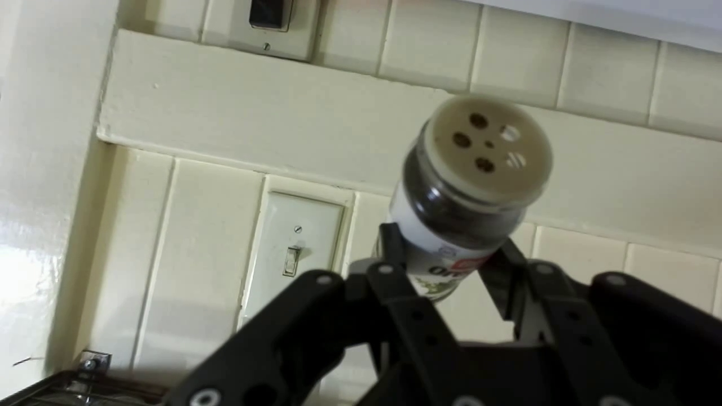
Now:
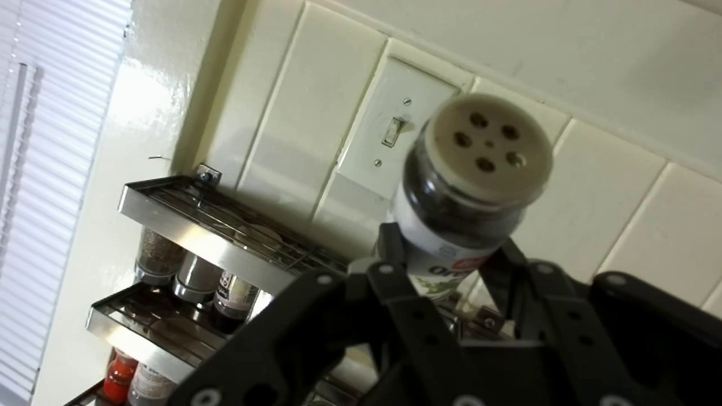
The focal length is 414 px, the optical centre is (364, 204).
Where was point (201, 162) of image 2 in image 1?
[84, 349]
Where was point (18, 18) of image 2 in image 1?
out of view
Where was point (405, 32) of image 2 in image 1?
[279, 168]
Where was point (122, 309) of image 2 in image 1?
out of view
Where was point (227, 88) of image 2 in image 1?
[103, 260]
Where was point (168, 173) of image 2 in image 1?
[42, 376]
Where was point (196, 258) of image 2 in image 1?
out of view
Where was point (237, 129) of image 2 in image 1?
[122, 301]
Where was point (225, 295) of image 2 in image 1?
out of view
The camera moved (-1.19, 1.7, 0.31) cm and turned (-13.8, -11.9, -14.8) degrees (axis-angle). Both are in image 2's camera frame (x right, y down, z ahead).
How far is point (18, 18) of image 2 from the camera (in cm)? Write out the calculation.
In image 1: out of view, so can't triangulate
Depth by eye ≈ 48.7 cm
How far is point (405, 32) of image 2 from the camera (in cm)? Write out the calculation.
In image 1: (279, 168)
Lens distortion: small
Corrected for the turn = (279, 168) rotated by (13.8, 11.9, 14.8) degrees = (389, 55)
Shift in y = 55 − 32 = 23 px
Pixels from centre = 55 − 204 = -149 px
Depth = (focal length × move down − pixels from centre × move ahead) / shift = (414 × 1.7 − (-149) × 0.31) / 23 = (703.8 − (-46.19)) / 23 = 749.99 / 23 = 32.6 cm
